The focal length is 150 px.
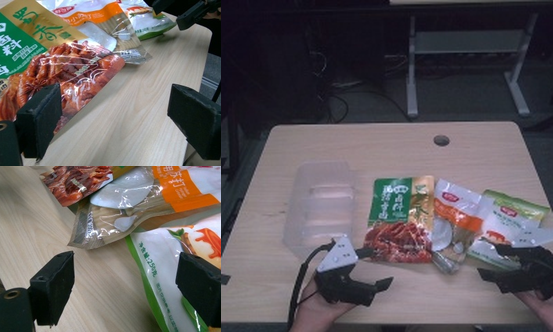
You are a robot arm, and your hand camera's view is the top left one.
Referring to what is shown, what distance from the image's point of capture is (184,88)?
0.092m

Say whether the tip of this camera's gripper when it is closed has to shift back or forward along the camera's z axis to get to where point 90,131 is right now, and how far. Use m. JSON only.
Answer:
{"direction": "forward", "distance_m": 0.057}

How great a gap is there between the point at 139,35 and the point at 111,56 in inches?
4.11

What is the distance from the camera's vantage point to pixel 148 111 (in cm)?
20.3

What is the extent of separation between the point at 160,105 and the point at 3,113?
7.77 inches

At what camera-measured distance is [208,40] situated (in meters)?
0.362

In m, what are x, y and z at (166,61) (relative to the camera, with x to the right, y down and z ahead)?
(0.103, -0.040, 0.282)

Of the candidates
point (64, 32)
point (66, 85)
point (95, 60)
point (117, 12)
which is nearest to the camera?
point (66, 85)

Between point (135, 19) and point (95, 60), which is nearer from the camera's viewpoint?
point (95, 60)

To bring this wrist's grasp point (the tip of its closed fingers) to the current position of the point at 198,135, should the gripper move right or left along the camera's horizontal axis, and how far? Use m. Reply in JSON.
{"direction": "right", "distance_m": 0.040}

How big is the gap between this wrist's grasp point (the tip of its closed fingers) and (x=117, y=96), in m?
0.097

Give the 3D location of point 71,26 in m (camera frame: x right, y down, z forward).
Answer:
(-0.063, -0.092, 0.237)

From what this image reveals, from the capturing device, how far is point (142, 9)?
30.0 cm

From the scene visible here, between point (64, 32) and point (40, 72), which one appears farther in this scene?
point (64, 32)

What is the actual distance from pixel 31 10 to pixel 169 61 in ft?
0.856

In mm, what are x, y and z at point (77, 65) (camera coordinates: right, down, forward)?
(-45, -23, 198)

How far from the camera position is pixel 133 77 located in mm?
240

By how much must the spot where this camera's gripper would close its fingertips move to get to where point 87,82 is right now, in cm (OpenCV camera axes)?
(-3.2, -0.8, 7.3)

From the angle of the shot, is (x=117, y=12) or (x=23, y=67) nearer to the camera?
(x=23, y=67)

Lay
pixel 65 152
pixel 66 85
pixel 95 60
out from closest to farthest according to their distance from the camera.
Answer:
pixel 65 152
pixel 66 85
pixel 95 60

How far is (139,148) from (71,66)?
13.0 cm

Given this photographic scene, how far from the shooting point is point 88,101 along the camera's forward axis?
0.180 metres

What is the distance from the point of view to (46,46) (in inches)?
8.32

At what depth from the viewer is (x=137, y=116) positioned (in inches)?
7.66

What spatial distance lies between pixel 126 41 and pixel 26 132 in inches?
8.56

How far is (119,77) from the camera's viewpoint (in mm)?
236

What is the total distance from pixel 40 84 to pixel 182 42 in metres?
0.305
